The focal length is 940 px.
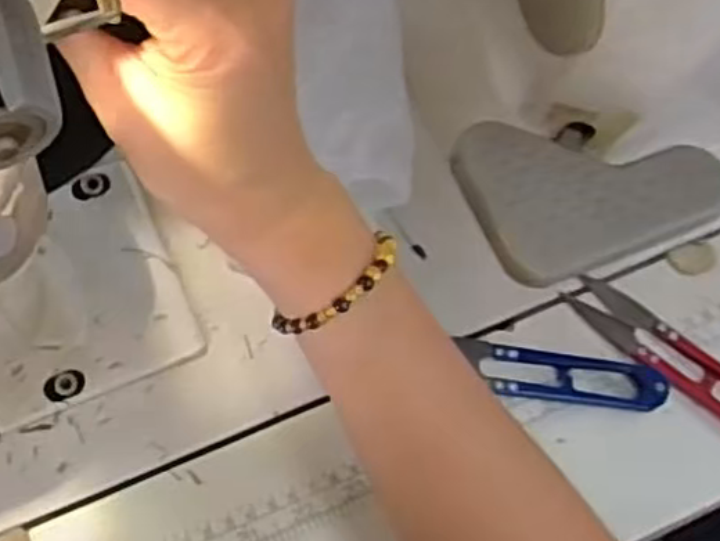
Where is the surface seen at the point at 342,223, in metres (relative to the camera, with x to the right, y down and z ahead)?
(-0.006, -0.016, 0.312)

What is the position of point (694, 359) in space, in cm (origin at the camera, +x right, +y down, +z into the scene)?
(15.3, 4.1, 46.2)

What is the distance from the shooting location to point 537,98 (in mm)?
398

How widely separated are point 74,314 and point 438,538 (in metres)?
0.18

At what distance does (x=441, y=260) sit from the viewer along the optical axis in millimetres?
462

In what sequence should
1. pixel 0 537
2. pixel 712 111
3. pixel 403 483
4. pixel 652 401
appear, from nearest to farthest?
pixel 403 483 < pixel 0 537 < pixel 652 401 < pixel 712 111

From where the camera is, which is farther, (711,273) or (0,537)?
(711,273)

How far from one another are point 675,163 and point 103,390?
25.6 centimetres

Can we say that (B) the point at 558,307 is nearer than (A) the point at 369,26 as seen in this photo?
No

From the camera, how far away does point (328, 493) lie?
0.41m

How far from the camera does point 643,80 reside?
36.7 centimetres

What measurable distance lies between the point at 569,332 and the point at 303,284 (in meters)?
0.20

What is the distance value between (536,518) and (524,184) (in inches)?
5.15

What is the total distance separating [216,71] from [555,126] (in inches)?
7.75

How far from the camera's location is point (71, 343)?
15.75 inches

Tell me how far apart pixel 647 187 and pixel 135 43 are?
223 mm

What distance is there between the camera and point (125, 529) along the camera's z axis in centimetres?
38.8

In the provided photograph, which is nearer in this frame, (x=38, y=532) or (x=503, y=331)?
(x=38, y=532)

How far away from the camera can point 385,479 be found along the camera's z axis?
344 mm

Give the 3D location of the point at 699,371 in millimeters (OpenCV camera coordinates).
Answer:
(155, 47, 459)

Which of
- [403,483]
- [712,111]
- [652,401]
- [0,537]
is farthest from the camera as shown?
[712,111]

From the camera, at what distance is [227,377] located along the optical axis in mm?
422

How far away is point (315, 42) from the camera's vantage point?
1.386 feet
